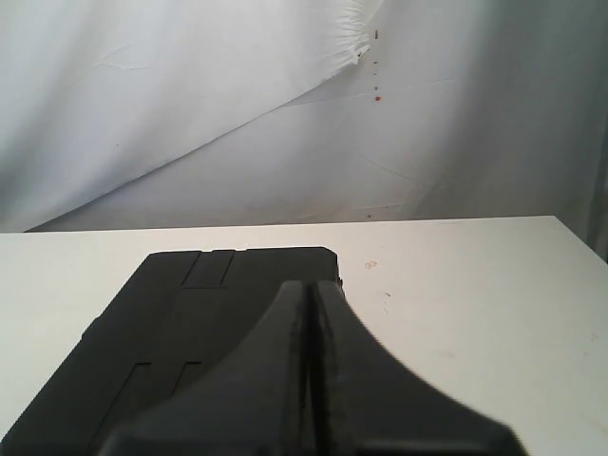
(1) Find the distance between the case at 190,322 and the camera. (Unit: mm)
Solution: Around 399 mm.
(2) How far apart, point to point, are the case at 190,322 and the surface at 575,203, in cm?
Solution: Around 86.3 cm.
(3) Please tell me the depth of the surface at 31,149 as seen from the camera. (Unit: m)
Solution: Around 0.953 m.
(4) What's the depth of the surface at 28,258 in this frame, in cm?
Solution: Around 65.3 cm.
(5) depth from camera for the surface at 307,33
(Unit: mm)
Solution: Around 855 mm.
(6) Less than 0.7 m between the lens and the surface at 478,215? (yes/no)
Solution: No.
